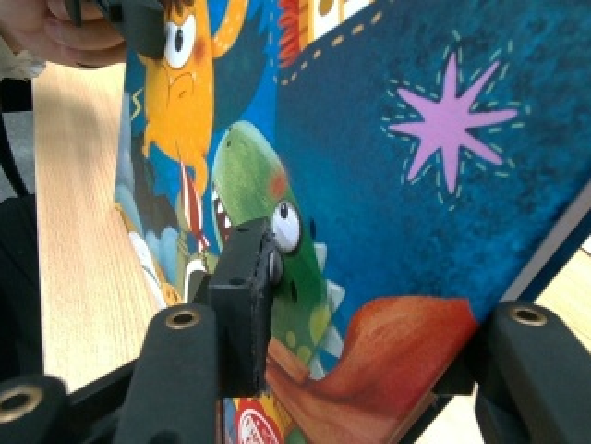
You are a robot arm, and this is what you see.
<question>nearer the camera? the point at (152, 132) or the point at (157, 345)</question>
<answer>Closer: the point at (157, 345)</answer>
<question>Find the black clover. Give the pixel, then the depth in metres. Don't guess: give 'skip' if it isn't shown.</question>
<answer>skip</answer>
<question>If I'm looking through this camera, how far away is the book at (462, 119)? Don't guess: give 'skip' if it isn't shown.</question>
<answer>0.079 m.</answer>
